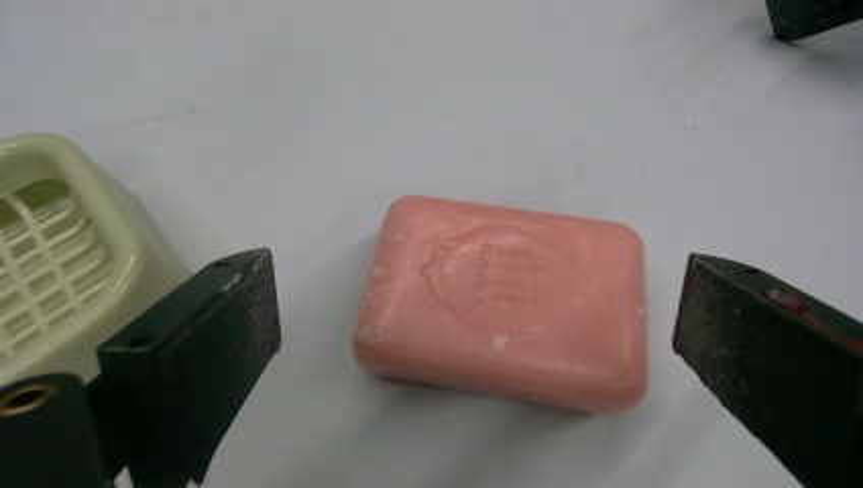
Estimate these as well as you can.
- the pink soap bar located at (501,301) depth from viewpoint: 11.5 cm
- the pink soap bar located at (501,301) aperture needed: 7.3 cm
